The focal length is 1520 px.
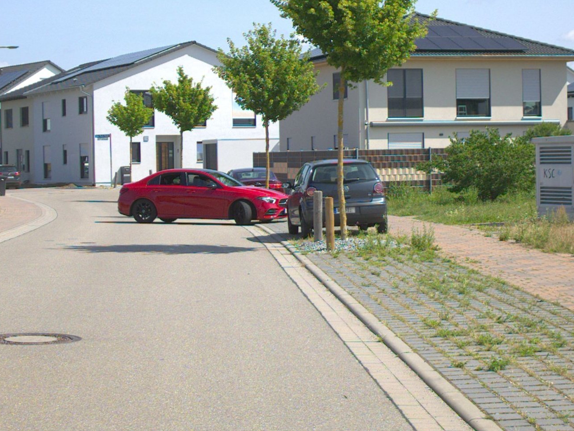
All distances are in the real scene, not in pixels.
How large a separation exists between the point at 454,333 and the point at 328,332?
1.24m

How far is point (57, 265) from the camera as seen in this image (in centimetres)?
2171

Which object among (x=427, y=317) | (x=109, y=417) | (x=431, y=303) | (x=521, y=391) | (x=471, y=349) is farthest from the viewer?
(x=431, y=303)

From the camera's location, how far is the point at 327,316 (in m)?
15.1

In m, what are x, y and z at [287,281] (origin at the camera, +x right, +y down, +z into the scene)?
(0.01, 0.84, 19.39)

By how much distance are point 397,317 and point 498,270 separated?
5329mm

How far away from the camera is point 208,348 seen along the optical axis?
12.5m

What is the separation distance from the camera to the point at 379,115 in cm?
6478

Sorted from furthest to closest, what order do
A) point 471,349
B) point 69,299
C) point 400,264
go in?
point 400,264, point 69,299, point 471,349

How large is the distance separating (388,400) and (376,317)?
4706mm

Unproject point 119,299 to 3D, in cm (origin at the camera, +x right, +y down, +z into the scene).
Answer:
(-184, 92, 1669)

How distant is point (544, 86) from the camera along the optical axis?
67455 millimetres

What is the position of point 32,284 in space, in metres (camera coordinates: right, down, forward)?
(-3.09, 0.83, 18.44)

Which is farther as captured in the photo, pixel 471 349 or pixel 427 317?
pixel 427 317

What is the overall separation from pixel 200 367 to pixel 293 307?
474 centimetres

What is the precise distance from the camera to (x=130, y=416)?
921 cm

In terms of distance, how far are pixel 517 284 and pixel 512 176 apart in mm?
26018

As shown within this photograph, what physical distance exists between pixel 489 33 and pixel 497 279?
5156 cm

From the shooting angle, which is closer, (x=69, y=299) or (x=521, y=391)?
(x=521, y=391)

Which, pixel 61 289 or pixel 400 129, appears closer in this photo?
pixel 61 289

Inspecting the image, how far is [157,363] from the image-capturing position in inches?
456

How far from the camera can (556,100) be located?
67.7 meters

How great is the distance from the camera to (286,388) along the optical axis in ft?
34.0
